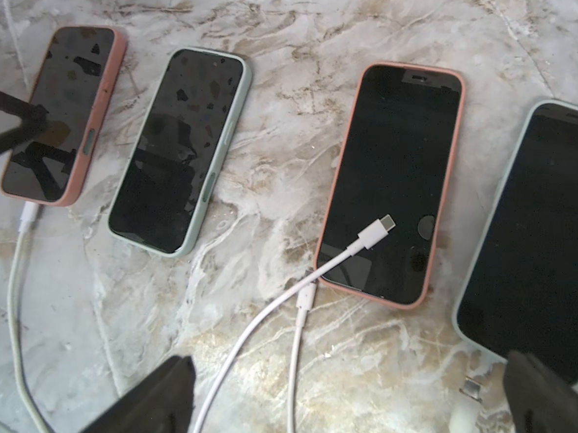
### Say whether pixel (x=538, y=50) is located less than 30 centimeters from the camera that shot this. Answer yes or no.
yes

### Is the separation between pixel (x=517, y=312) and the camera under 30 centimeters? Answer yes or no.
yes

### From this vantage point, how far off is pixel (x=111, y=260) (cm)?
~28.7 centimeters

